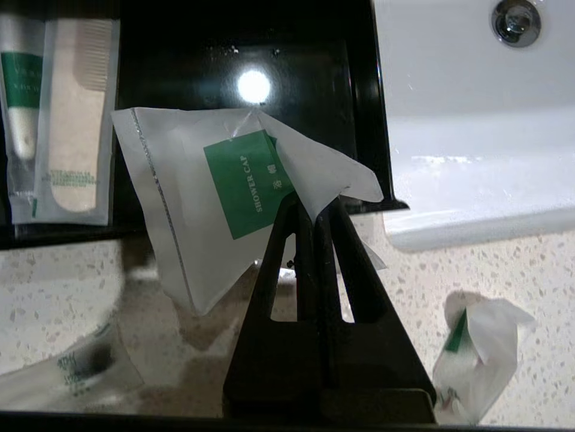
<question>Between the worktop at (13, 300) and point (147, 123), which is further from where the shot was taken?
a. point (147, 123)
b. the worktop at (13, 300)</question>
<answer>b.</answer>
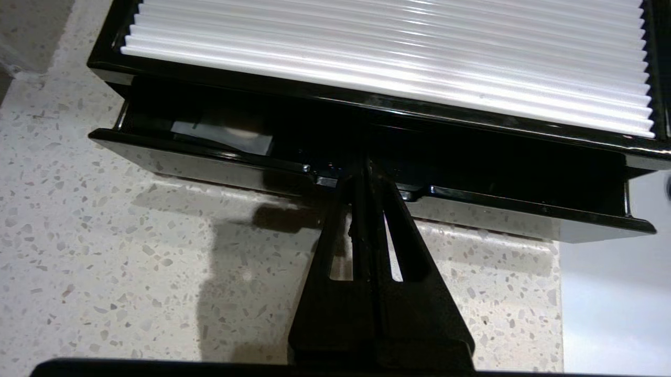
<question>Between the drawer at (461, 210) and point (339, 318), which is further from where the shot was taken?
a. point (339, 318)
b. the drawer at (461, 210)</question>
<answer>b.</answer>
